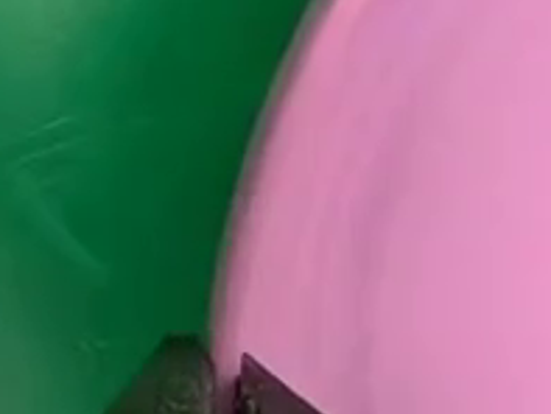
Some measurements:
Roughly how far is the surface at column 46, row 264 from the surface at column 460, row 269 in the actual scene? Around 6.4 centimeters, point to point.
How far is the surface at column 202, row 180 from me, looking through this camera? Roughly 14.9 centimeters.
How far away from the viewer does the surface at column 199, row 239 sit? The camera is 15.1 centimeters from the surface at column 199, row 239.
